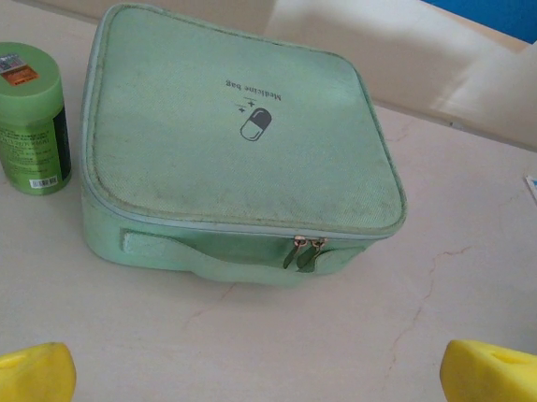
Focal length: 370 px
Question: Would a rightward sideways sweep of the gripper, in the camera's view, be the direction that could clip the green canister?
Answer: No

Question: Which way does the green canister travel if it's shoved inward, toward the photo's middle, right or left?
Answer: Right

